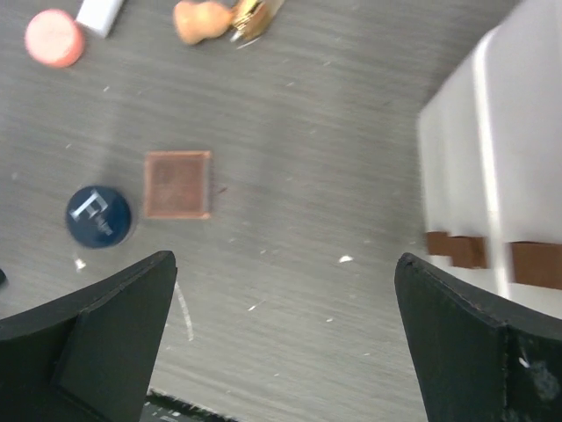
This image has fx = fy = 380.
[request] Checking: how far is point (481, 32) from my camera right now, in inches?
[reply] 14.5in.
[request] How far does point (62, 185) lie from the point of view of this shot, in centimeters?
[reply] 41.0cm.
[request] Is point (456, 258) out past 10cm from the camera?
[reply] Yes.
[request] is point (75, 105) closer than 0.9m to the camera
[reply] Yes.
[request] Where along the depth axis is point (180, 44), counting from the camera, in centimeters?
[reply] 40.0cm.
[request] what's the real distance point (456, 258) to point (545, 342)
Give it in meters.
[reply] 0.202m.
